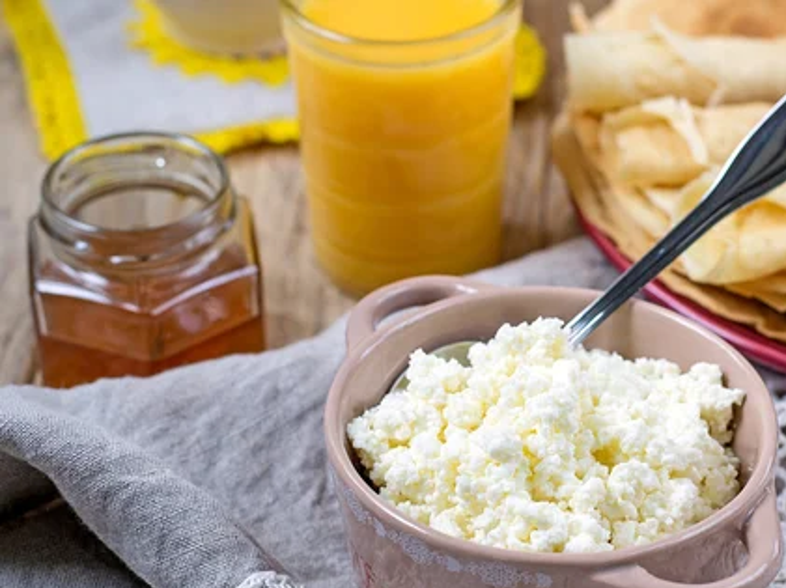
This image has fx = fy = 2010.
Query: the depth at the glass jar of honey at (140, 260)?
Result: approx. 59 centimetres
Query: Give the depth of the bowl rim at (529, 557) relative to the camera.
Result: approx. 46 centimetres
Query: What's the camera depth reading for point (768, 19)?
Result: approx. 73 centimetres
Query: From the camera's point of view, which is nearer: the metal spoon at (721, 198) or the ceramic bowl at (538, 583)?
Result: the ceramic bowl
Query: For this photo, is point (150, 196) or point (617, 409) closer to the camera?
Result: point (617, 409)
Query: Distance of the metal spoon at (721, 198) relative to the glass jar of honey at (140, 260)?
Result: approx. 17 centimetres
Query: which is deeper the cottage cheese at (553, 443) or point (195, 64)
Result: point (195, 64)
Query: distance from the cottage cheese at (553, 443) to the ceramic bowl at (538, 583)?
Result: approx. 4 centimetres
